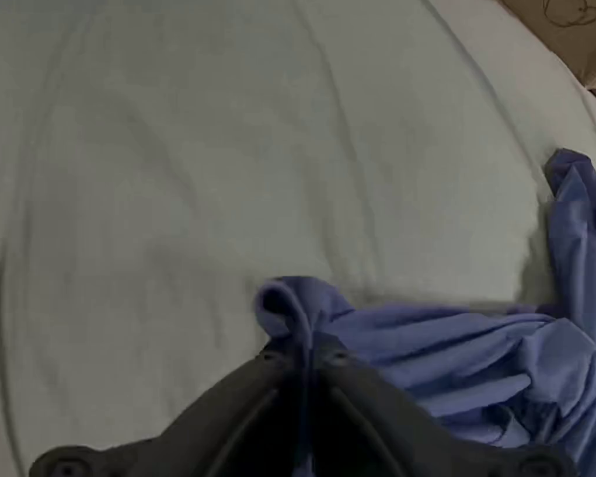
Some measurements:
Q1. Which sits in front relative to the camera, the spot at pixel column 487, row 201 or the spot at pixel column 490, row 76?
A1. spot at pixel column 487, row 201

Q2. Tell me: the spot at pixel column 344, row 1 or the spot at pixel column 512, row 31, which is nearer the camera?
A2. spot at pixel column 344, row 1

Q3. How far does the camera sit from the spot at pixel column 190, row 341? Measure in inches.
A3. 7.2

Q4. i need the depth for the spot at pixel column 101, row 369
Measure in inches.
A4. 6.6

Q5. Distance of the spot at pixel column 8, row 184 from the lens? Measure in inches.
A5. 7.7

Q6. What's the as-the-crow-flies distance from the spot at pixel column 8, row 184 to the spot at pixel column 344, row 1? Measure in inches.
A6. 17.3

